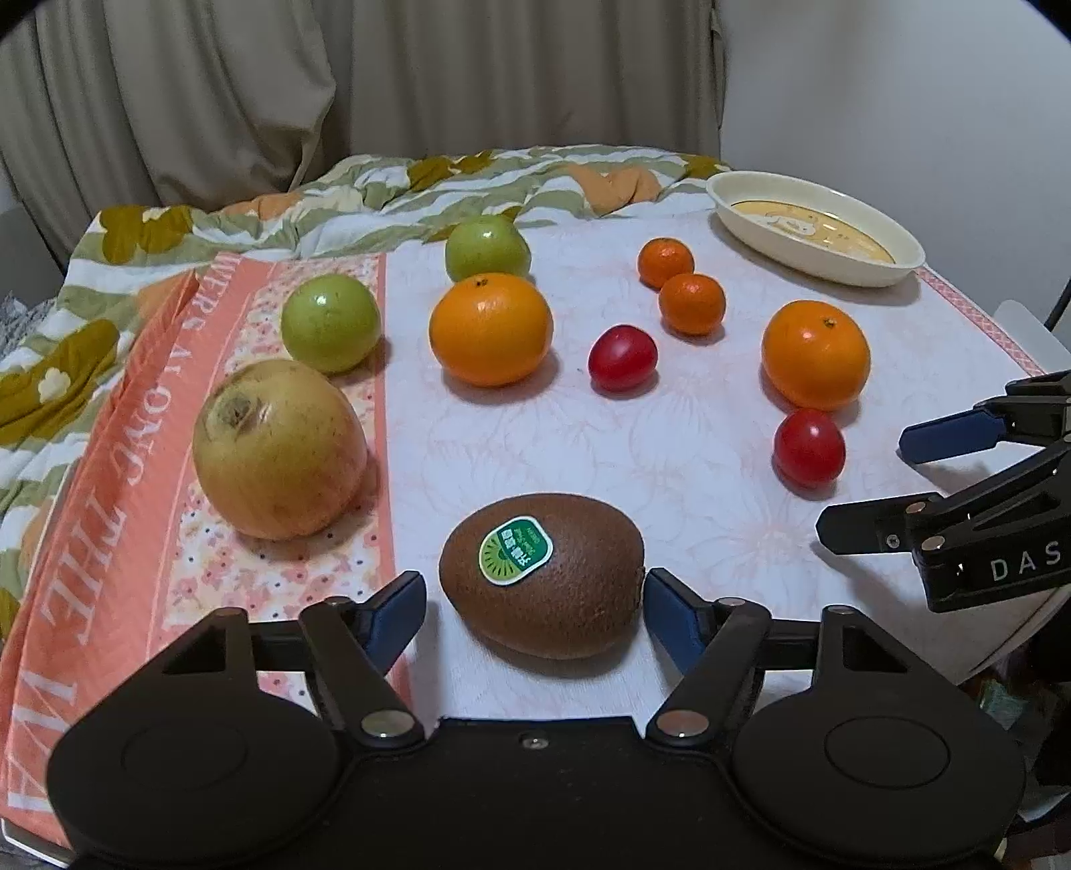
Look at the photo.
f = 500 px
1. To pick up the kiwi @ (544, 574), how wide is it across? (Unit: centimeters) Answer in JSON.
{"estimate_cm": 5.9}
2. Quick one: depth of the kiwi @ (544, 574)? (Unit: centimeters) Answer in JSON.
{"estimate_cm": 13.1}
